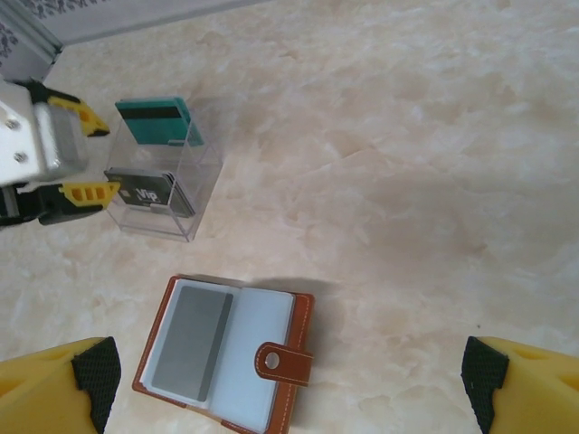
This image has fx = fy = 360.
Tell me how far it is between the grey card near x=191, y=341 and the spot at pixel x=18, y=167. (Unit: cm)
17.7

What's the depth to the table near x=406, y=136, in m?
0.321

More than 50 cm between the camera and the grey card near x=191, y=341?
no

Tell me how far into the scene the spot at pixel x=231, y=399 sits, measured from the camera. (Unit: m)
0.256

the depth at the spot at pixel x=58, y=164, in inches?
8.5

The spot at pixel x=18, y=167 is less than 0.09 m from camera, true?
no

